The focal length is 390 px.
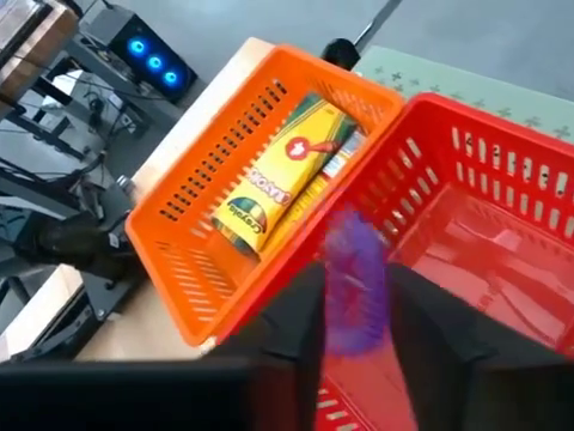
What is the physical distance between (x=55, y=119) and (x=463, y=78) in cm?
298.4

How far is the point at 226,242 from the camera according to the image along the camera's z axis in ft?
0.89

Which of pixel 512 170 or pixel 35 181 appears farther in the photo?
pixel 35 181

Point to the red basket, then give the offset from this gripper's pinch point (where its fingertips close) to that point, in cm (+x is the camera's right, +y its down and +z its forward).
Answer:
[565,240], offset (10.1, -0.7, 5.1)

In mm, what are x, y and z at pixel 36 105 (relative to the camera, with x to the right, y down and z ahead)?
(-1685, -741, 2775)

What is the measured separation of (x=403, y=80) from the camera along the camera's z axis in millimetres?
247

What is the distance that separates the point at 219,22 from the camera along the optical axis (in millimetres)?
2530

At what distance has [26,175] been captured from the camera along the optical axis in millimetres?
1727

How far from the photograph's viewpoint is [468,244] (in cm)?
18.5

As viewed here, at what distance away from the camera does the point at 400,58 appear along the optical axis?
0.26 meters

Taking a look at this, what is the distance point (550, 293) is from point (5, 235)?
20.08 inches

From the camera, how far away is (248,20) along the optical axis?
234.1 centimetres

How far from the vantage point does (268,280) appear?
0.574 ft

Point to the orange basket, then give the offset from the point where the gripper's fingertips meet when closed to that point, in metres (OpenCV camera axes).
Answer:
[200, 204], offset (-0.078, -0.025, 0.156)

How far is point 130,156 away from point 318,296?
6.687 ft

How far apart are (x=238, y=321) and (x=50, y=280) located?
63.5 centimetres

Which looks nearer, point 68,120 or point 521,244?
point 521,244

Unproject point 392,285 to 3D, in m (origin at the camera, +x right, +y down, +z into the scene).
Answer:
(0.026, 0.017, 0.092)

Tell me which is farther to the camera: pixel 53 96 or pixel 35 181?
pixel 53 96
